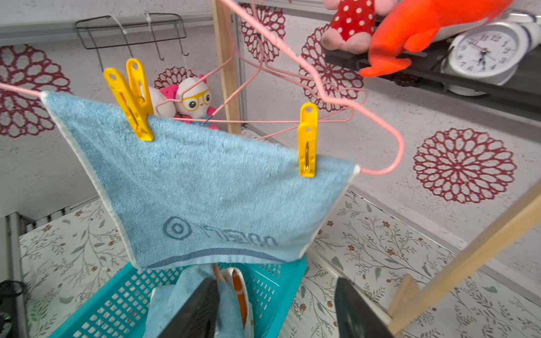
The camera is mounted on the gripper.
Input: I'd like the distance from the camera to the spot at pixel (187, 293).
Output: 30.3 centimetres.
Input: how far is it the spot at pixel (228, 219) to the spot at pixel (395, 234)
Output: 45.9 centimetres.
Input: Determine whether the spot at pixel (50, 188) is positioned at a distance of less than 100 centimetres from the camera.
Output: Yes.
